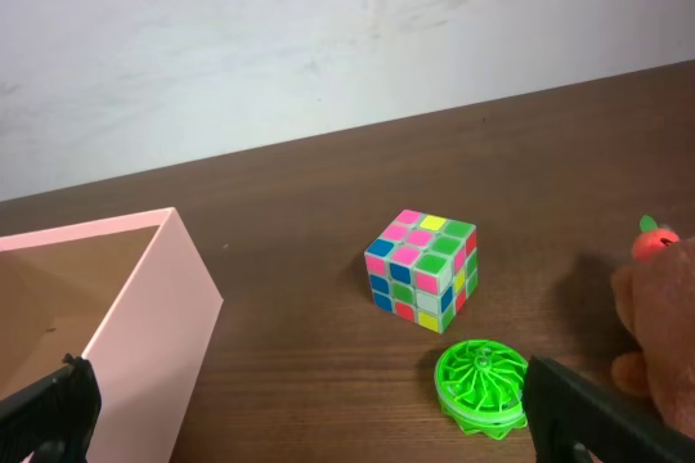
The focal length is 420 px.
### Give the two-axis move, ignoring depth, that centers the gripper on the green disc. In centimeters, please. Format: JSON Positive means right and down.
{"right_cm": 9.8, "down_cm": 9.7}

### Side of the brown plush toy with respect to the end effector: left or right? Format: JSON
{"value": "right"}

### If you want to line up with the colourful puzzle cube, is it a left or a right move? Format: JSON
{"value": "right"}

